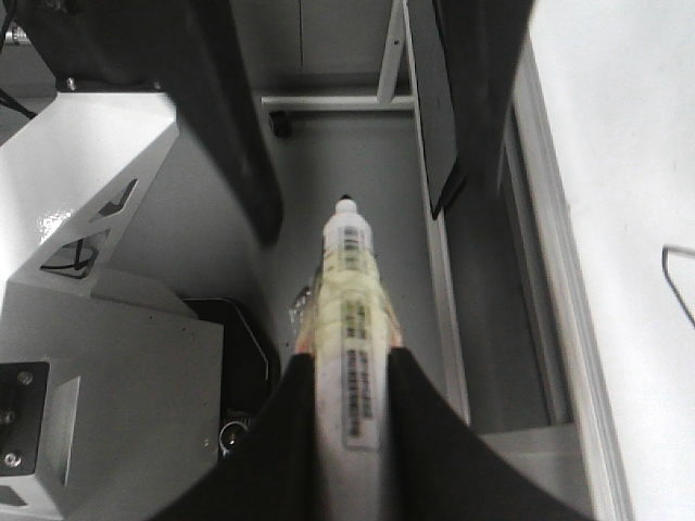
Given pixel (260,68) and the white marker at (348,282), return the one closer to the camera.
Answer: the white marker at (348,282)
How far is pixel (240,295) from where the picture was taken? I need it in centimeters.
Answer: 116.0 centimetres
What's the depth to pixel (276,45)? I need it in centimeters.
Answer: 115.7 centimetres
